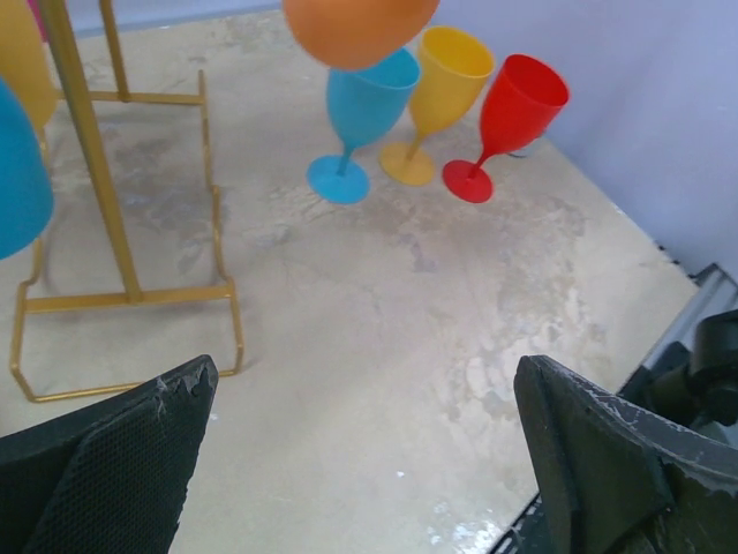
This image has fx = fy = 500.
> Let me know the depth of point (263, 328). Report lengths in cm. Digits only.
46.5
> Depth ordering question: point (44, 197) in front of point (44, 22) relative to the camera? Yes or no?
No.
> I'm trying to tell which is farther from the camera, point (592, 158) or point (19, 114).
point (592, 158)
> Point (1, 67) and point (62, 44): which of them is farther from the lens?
point (1, 67)
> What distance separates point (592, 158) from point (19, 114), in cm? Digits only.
75.2
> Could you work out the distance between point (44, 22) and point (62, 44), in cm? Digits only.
1.0
